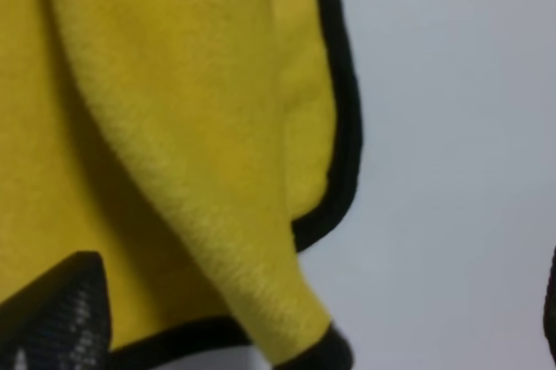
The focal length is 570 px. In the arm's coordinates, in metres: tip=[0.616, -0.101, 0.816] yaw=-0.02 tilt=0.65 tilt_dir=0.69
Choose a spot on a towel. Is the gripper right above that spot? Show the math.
Towel: at (182, 126)
Spot straight below the gripper: (307, 284)
Error right in the image ≈ -0.021 m
Error up in the image ≈ 0.036 m
Image right, in the arm's axes = (cos(yaw), sin(yaw)) = (cos(-0.02), sin(-0.02)) = (1.000, -0.020)
Image up, in the arm's axes = (-sin(yaw), cos(yaw)) = (0.020, 1.000)
Move = error right × image right + error up × image up = -0.021 × (1.000, -0.020) + 0.036 × (0.020, 1.000) = (-0.020, 0.036) m
Target = tip + move = (0.616, -0.101) + (-0.020, 0.036) = (0.596, -0.065) m
Distance to move = √((-0.020)² + 0.036²) = 0.041 m
Lined up (within 0.02 m)? 0.041 ≥ 0.02, so no
